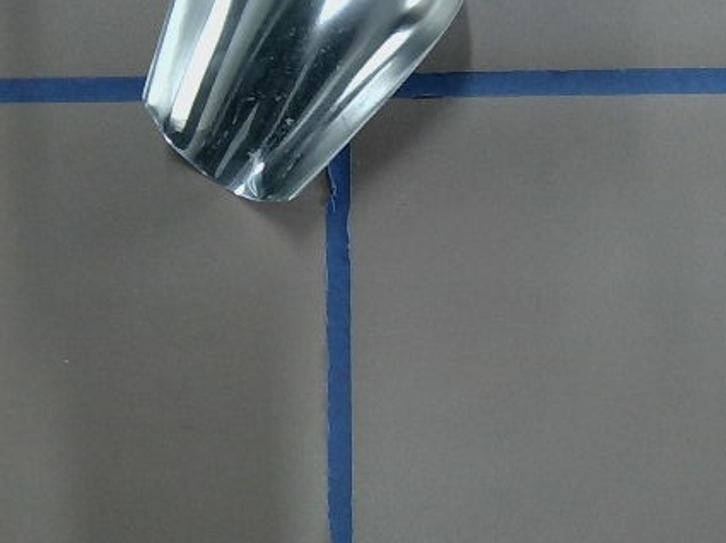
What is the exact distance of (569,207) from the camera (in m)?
0.317

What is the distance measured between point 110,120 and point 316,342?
124 millimetres

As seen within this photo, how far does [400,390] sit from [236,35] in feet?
0.505

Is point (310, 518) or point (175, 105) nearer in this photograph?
point (175, 105)

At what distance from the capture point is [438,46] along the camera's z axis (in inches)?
12.37

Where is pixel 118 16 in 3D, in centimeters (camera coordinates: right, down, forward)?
(-9.9, -10.4, 32.0)

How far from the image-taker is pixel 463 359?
12.69 inches

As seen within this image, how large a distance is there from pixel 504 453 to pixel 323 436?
74mm

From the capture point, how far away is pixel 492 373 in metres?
0.322

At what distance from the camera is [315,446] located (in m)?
0.327

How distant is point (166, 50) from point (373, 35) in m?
0.077

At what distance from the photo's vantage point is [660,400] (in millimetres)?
320

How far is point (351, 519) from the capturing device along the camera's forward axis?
1.079ft

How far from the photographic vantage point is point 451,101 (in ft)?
1.036

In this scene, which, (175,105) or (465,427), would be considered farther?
(465,427)

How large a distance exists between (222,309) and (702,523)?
21.4 cm

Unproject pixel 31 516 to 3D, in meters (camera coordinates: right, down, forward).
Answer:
(-0.139, 0.103, 0.334)

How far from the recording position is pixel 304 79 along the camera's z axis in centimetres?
29.9

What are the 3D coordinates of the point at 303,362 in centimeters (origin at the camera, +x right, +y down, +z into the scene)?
(-2.5, 3.7, 32.5)

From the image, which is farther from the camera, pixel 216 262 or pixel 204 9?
pixel 216 262

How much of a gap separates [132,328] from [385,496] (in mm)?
125
